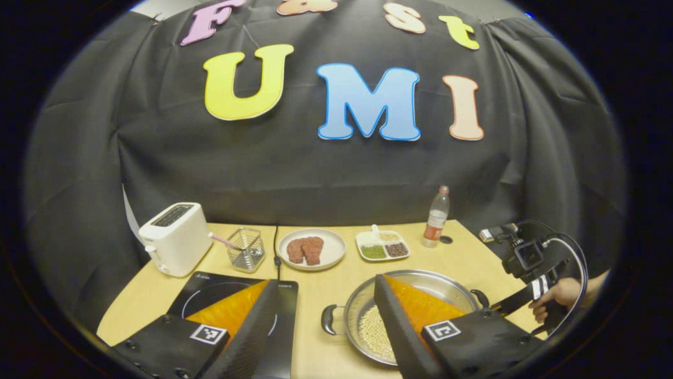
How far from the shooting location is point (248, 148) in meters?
0.668

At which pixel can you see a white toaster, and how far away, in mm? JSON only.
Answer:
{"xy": [172, 237], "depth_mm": 400}

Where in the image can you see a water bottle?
[436, 215]

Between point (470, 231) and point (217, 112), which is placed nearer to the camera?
point (217, 112)

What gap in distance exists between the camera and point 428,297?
0.106m

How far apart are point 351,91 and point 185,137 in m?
0.652

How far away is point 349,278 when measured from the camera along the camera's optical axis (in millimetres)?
498

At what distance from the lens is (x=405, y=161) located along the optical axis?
2.382 ft

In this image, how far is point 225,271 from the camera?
49.4cm

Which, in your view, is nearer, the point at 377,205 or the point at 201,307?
the point at 201,307

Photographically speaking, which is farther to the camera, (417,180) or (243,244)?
(417,180)

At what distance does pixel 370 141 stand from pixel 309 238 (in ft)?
1.434

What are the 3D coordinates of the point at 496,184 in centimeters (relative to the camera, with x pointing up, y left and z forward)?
(2.9, -76.5, 74.9)

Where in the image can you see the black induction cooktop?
(232,290)

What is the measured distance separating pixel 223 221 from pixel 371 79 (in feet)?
2.880

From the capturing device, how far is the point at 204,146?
63.2 centimetres

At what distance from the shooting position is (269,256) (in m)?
0.584

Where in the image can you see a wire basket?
(246, 250)

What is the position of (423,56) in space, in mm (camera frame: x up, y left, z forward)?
(604, -363, 594)

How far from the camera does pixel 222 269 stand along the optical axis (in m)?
0.498

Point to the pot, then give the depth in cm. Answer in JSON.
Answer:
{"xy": [441, 278], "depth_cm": 38.0}

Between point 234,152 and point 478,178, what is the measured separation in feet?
3.321
